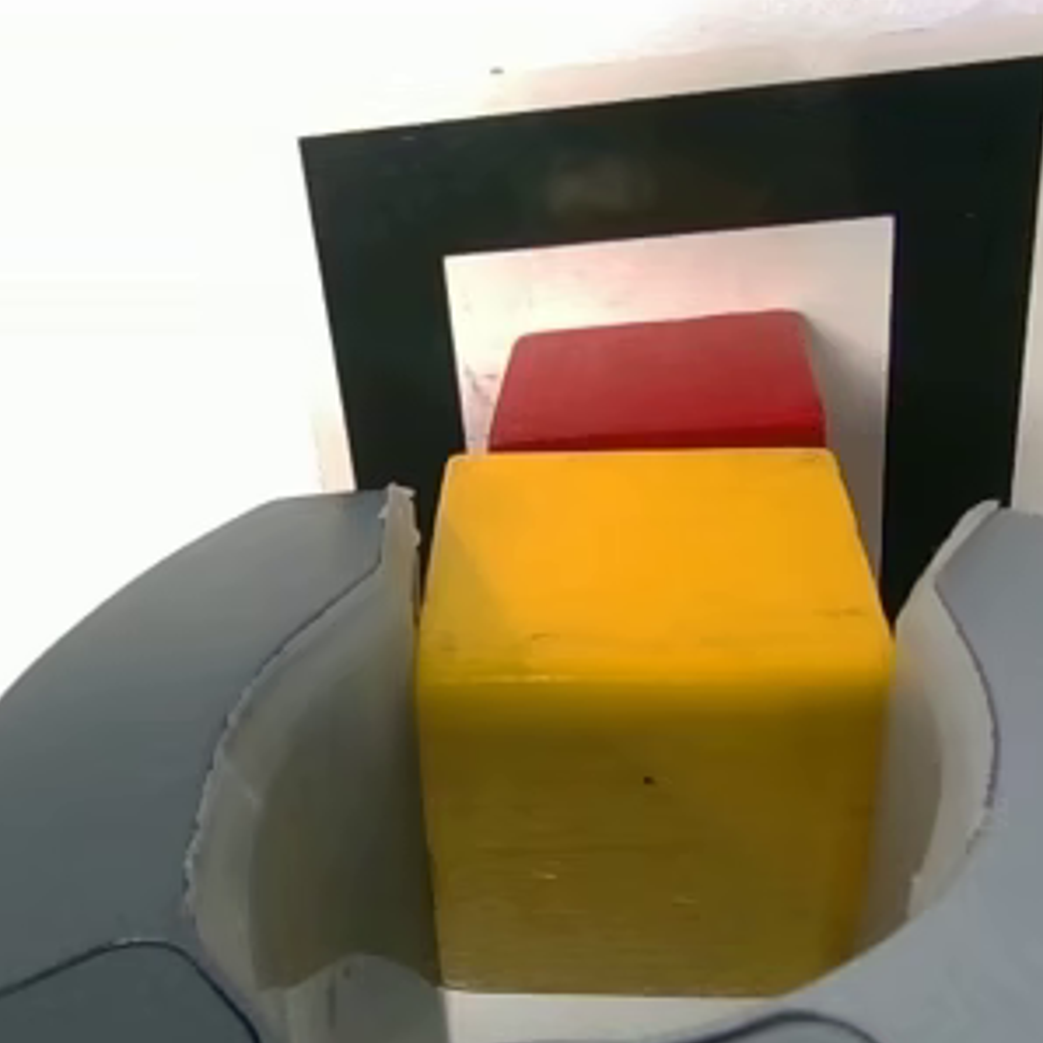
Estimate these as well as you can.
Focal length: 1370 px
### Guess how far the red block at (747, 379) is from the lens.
Around 17.0 cm.

